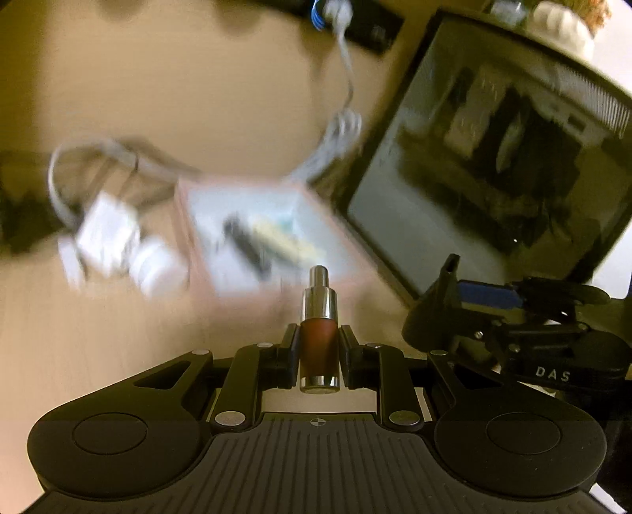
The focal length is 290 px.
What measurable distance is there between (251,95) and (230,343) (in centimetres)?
32.2

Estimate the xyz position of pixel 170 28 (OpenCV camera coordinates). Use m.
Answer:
(-0.173, -0.272, 0.232)

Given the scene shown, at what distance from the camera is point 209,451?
0.048 m

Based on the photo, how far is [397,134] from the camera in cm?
43.5

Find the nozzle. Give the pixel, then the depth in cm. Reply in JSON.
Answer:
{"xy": [319, 346], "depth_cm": 12.5}

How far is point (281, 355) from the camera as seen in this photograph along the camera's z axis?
0.318ft

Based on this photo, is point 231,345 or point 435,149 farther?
point 435,149

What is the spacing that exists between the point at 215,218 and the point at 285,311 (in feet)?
0.626

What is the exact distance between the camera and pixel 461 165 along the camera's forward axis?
35.0cm

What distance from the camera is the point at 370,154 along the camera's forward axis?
17.26 inches

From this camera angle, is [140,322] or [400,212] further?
[400,212]

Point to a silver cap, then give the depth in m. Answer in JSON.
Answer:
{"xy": [318, 312], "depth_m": 0.135}

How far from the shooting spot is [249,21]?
27.4cm

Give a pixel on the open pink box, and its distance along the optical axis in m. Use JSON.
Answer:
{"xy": [253, 253], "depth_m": 0.366}

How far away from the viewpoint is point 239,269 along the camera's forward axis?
0.348 meters

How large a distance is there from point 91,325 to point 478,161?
47.7cm

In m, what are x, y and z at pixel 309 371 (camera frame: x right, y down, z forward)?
(-0.003, 0.048, 0.121)

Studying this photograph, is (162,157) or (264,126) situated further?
(264,126)

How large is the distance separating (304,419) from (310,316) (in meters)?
0.075

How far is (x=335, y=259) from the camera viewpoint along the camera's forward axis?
1.292 ft
